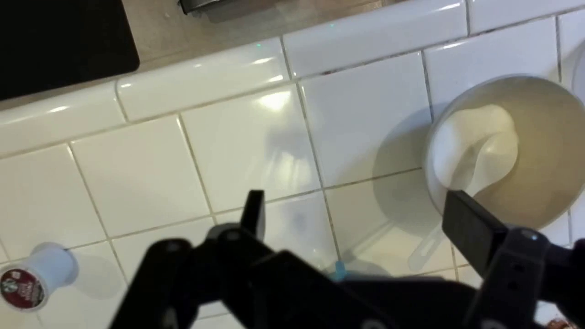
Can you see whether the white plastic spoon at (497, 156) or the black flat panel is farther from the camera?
Probably the black flat panel.
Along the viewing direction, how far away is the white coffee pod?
The camera is 31.1 centimeters from the white coffee pod.
